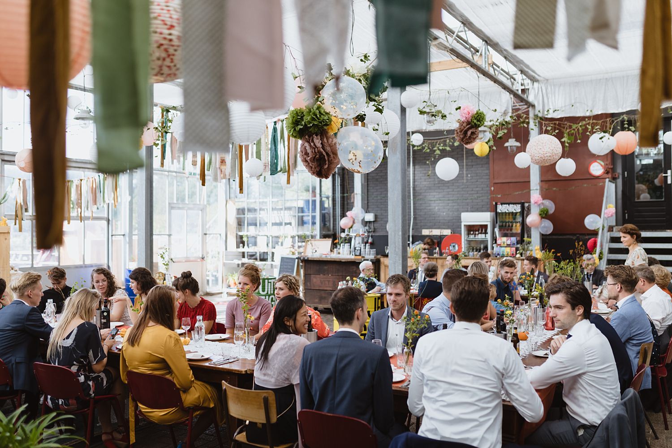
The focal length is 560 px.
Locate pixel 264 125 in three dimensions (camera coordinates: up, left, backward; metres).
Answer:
(0.55, 0.40, -3.09)

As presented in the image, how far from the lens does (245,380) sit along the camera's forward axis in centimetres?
398

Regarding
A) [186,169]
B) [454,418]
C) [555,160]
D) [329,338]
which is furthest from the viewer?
[186,169]

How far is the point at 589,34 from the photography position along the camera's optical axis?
101cm

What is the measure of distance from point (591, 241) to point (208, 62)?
1148cm

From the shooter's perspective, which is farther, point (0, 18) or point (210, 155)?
point (210, 155)

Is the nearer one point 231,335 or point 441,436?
point 441,436

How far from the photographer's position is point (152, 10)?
3.71ft

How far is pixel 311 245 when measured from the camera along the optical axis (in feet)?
48.6

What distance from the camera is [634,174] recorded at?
12.7 meters

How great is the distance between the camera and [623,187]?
12812mm

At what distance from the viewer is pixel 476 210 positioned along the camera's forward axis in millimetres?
14602

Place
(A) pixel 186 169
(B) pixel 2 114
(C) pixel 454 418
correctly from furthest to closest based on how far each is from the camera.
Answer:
(A) pixel 186 169, (B) pixel 2 114, (C) pixel 454 418

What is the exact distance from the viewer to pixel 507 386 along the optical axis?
252 cm

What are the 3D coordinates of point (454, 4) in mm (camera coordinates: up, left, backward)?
(2966, -1603, -7531)

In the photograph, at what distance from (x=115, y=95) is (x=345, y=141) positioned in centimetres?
347

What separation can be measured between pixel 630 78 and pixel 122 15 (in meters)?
11.4

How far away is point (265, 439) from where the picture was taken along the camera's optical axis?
3.29 m

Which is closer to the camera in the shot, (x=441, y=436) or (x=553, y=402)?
(x=441, y=436)

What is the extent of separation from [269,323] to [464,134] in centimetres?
388

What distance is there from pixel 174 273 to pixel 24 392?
404 inches

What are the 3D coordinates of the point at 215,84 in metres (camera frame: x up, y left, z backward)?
(0.23, 0.20, -0.93)

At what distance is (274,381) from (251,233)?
43.9ft
